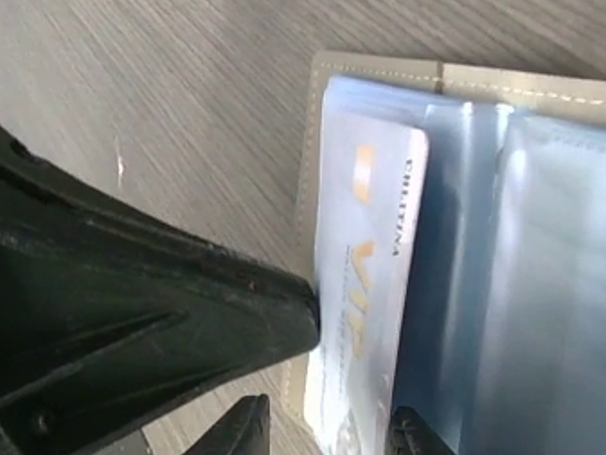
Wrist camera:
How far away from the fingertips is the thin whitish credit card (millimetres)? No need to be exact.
54 mm
